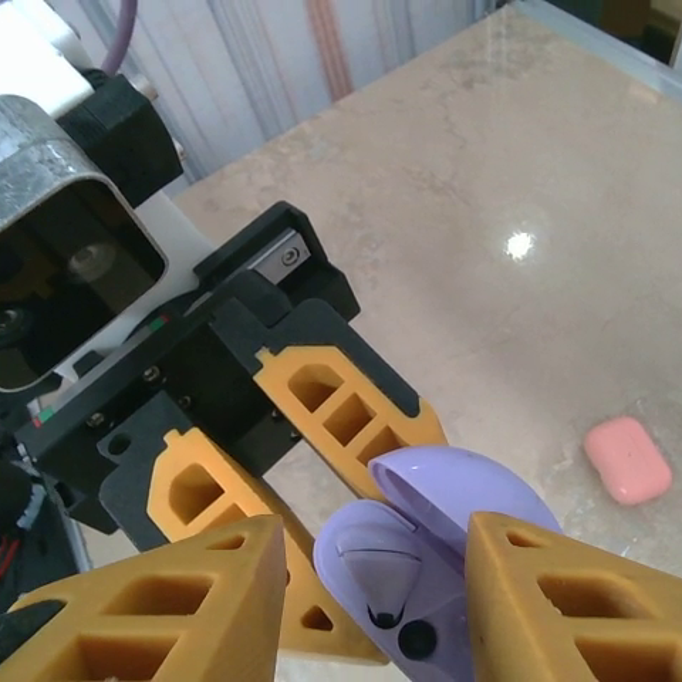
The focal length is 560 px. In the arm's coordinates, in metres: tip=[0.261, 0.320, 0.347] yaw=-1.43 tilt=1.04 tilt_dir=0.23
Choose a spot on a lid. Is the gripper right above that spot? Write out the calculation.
Lid: pixel (438, 483)
Spot straight below the gripper: (397, 567)
Offset right in the image ≈ 0.009 m
Offset up in the image ≈ 0.012 m
Image right, in the arm's axes = (cos(yaw), sin(yaw)) = (cos(-1.43), sin(-1.43)) = (0.140, -0.990)
Image up, in the arm's axes = (-sin(yaw), cos(yaw)) = (0.990, 0.140)
Move = offset right × image right + offset up × image up = 0.009 × (0.140, -0.990) + 0.012 × (0.990, 0.140) = (0.013, -0.007) m
Target = tip + move = (0.261, 0.320) + (0.013, -0.007) = (0.274, 0.313) m
Distance to move = √(0.013² + (-0.007)²) = 0.015 m
Lined up (within 0.02 m)? 0.015 < 0.02, so yes
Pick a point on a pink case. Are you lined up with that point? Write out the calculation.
Pink case: pixel (634, 469)
Spot straight below the gripper: (397, 567)
Offset right in the image ≈ 0.128 m
Offset up in the image ≈ 0.112 m
Image right, in the arm's axes = (cos(yaw), sin(yaw)) = (cos(-1.43), sin(-1.43)) = (0.140, -0.990)
Image up, in the arm's axes = (-sin(yaw), cos(yaw)) = (0.990, 0.140)
Move = offset right × image right + offset up × image up = 0.128 × (0.140, -0.990) + 0.112 × (0.990, 0.140) = (0.129, -0.111) m
Target = tip + move = (0.261, 0.320) + (0.129, -0.111) = (0.390, 0.209) m
Distance to move = √(0.129² + (-0.111)²) = 0.170 m
Lined up (within 0.02 m)? 0.170 ≥ 0.02, so no
